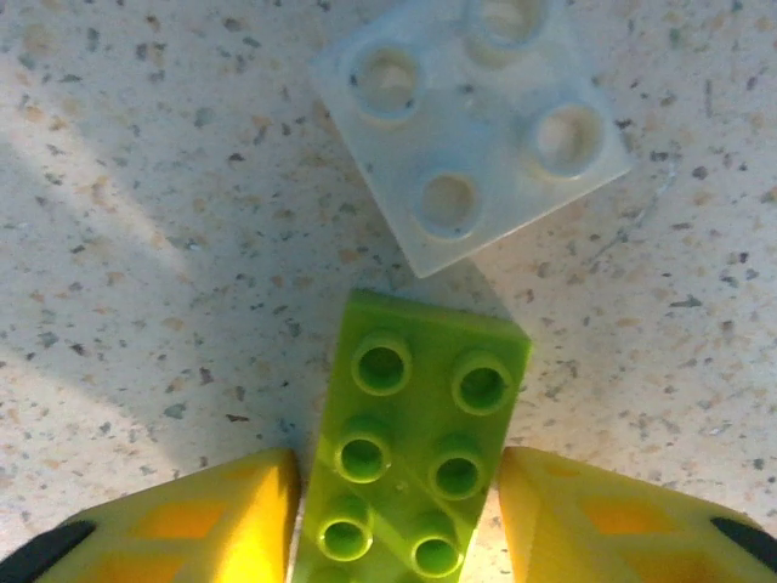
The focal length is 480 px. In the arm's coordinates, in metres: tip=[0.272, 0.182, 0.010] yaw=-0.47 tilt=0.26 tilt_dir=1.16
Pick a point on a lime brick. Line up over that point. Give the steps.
Lime brick: at (413, 480)
Spot straight below the gripper: (397, 472)
Offset right in the picture ≈ 0.004 m
Offset up in the picture ≈ 0.005 m
Picture right, in the arm's axes = (cos(yaw), sin(yaw)) = (cos(-0.47), sin(-0.47)) = (0.892, -0.453)
Picture up, in the arm's axes = (-sin(yaw), cos(yaw)) = (0.453, 0.892)
Move = offset right × picture right + offset up × picture up = 0.004 × (0.892, -0.453) + 0.005 × (0.453, 0.892) = (0.006, 0.003) m
New position = tip + move = (0.272, 0.182) + (0.006, 0.003) = (0.278, 0.185) m
Distance to move = √(0.006² + 0.003²) = 0.007 m
Lined up before the move (within 0.02 m)? 0.007 < 0.02, so yes
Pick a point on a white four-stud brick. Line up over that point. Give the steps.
White four-stud brick: at (474, 134)
Spot straight below the gripper: (397, 472)
Offset right in the picture ≈ 0.011 m
Offset up in the picture ≈ 0.060 m
Picture right, in the arm's axes = (cos(yaw), sin(yaw)) = (cos(-0.47), sin(-0.47)) = (0.892, -0.453)
Picture up, in the arm's axes = (-sin(yaw), cos(yaw)) = (0.453, 0.892)
Move = offset right × picture right + offset up × picture up = 0.011 × (0.892, -0.453) + 0.060 × (0.453, 0.892) = (0.037, 0.049) m
New position = tip + move = (0.272, 0.182) + (0.037, 0.049) = (0.309, 0.231) m
Distance to move = √(0.037² + 0.049²) = 0.061 m
Lined up before the move (within 0.02 m)? 0.061 ≥ 0.02, so no
